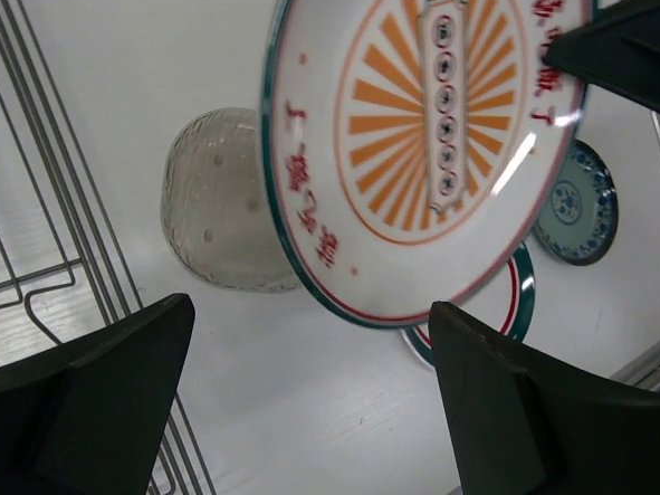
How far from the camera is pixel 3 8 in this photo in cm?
30.2

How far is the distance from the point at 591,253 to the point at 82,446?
56.5cm

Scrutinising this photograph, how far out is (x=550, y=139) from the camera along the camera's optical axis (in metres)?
0.241

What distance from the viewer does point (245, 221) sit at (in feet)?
1.173

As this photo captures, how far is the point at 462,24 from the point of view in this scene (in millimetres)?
194

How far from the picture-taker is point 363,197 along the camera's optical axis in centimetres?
19.0

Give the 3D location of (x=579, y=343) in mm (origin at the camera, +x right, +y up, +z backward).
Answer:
(292, -113, -510)

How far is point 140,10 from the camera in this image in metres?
0.342

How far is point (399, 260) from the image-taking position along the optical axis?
0.214m

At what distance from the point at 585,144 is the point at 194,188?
462 mm

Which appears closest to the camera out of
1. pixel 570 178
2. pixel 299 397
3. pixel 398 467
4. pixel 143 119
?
pixel 143 119

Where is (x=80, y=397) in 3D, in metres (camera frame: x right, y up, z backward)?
(-0.049, -0.029, -0.084)

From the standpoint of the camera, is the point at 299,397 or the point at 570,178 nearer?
the point at 299,397

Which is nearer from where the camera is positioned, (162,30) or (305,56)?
(305,56)

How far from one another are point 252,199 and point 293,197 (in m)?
0.214

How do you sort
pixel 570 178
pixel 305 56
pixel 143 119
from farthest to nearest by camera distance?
pixel 570 178, pixel 143 119, pixel 305 56

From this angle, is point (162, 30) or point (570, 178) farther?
point (570, 178)

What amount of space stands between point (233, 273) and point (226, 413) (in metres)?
0.110

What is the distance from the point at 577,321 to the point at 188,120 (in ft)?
1.561

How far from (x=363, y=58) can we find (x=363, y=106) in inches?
0.70

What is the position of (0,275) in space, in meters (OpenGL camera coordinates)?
(-0.218, -0.018, -0.284)

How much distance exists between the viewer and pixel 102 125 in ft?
1.053

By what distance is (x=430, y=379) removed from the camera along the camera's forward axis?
418mm
